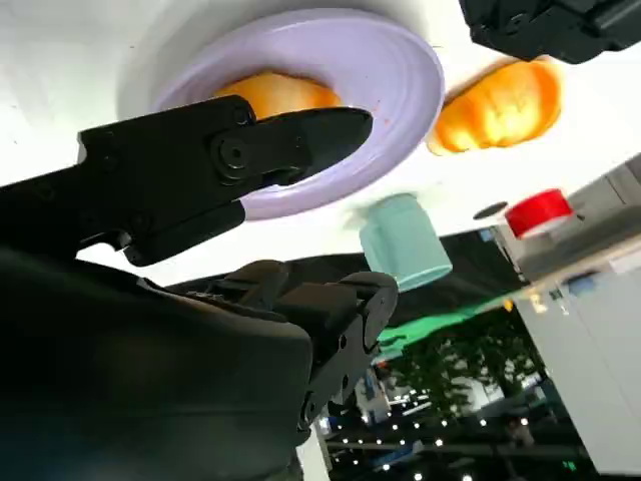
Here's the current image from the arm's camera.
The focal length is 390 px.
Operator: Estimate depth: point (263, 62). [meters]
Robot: The depth is 0.197 m.
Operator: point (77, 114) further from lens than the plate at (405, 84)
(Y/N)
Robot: N
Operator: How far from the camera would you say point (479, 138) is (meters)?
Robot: Estimated at 0.297 m.
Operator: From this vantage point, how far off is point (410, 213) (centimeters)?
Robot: Estimated at 44.1 cm.
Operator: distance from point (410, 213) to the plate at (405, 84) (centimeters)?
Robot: Close to 20.5 cm.
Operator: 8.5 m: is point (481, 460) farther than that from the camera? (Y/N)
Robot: N
